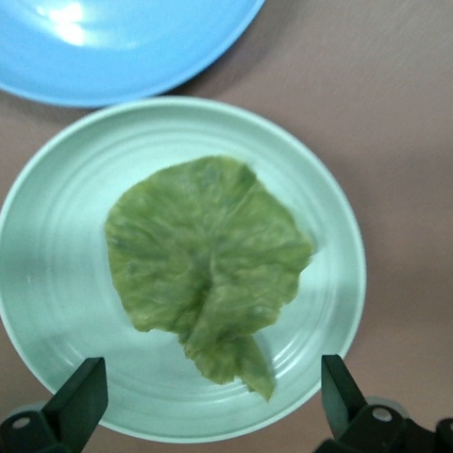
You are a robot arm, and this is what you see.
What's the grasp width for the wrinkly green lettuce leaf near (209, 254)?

Approx. 111 millimetres

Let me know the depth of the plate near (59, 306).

Approx. 210 millimetres

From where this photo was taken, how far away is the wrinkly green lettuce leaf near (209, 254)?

Approx. 199 millimetres

